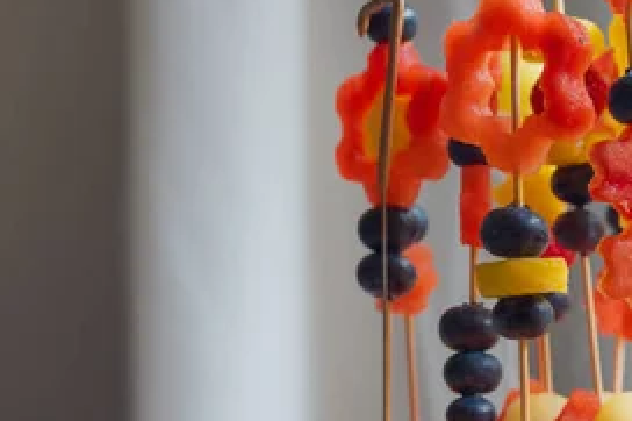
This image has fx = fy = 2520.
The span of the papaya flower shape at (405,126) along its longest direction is 50mm.
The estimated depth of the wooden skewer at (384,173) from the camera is 769mm.
